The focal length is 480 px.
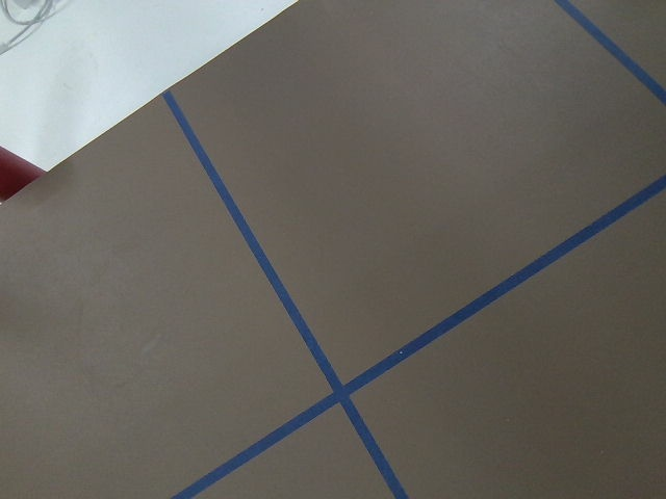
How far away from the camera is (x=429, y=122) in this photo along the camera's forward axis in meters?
0.484

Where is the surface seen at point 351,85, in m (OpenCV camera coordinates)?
(0.019, -0.176, 0.512)

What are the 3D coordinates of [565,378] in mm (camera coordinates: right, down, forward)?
(194, 106, 403)

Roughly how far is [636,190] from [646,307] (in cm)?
10.4

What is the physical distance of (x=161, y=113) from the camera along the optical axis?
55.1 cm

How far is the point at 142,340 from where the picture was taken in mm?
487

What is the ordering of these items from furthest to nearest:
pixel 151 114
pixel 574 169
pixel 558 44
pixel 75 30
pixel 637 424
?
1. pixel 75 30
2. pixel 151 114
3. pixel 558 44
4. pixel 574 169
5. pixel 637 424

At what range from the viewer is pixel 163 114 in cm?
55.0

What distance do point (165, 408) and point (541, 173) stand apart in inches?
16.53

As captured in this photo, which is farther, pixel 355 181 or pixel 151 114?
pixel 151 114

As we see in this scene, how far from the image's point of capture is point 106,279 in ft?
1.679

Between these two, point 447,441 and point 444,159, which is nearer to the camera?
point 447,441

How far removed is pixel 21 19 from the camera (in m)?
0.718

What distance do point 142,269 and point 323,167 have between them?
0.713ft

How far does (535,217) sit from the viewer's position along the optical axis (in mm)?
440

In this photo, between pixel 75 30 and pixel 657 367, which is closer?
pixel 657 367

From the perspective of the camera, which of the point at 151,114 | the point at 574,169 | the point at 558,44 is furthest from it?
the point at 151,114

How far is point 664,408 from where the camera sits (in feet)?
1.258

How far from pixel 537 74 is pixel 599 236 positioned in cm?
17.2

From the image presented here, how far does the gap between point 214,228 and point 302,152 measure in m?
0.121

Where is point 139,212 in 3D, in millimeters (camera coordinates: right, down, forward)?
(-209, -42, 524)

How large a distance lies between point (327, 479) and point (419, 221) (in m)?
0.247

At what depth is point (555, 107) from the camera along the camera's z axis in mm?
463
